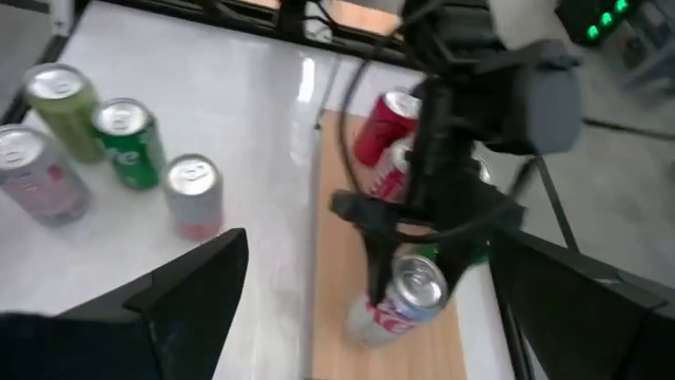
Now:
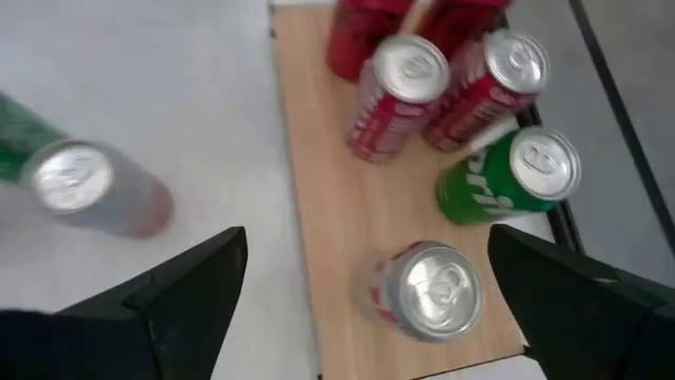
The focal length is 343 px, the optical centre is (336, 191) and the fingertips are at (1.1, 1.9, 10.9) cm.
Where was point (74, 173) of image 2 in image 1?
[194, 173]
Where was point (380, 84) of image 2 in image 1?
[392, 163]
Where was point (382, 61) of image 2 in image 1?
[396, 150]
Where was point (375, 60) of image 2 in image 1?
[391, 148]
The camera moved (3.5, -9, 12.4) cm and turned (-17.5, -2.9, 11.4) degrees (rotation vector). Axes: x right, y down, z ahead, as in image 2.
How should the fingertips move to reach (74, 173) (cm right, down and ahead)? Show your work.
In image 1: (194, 173)
Lens distortion: small
Corrected for the turn = (194, 173) rotated by (17.5, 2.9, -11.4) degrees = (196, 94)
Parallax in x = 196 − 74 = 122 px
Pixels from centre = 196 − 336 = -140 px
Depth = (focal length × move right − pixels from centre × move ahead) ÷ parallax = (343 × 3.5 − (-140) × 12.4) ÷ 122 = (1200.5 − (-1736)) ÷ 122 = 2936.5 ÷ 122 = 24.1 cm
Right of the camera ≈ -18.6 cm
Down from the camera ≈ -1.2 cm
From the fingertips = (right, down, depth) − fingertips = (-18.6, -1.2, 24.1) − (1.1, 1.9, 10.9) = (-19.7, -3.1, 13.2) cm
Between the fingers? no
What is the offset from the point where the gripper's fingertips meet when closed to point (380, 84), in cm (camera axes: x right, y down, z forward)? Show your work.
In image 1: (392, 163)
Lens distortion: small
Corrected for the turn = (392, 163) rotated by (17.5, 2.9, -11.4) degrees = (397, 37)
Parallax in y = 37 − 84 = -47 px
Pixels from centre = 37 − 191 = -154 px
Depth = (focal length × move down − pixels from centre × move ahead) ÷ parallax = (343 × (-9) − (-154) × 12.4) ÷ (-47) = (-3087 − (-1909.6)) ÷ (-47) = -1177.4 ÷ (-47) = 25.1 cm
Right of the camera = (x − centre x) × depth ÷ focal length = (380 − 336) × 25.1 ÷ 343 = 3.2 cm
Down from the camera = (y − centre y) × depth ÷ focal length = (84 − 191) × 25.1 ÷ 343 = -7.8 cm
From the fingertips = (right, down, depth) − fingertips = (3.2, -7.8, 25.1) − (1.1, 1.9, 10.9) = (2.1, -9.7, 14.2) cm
Between the fingers? no
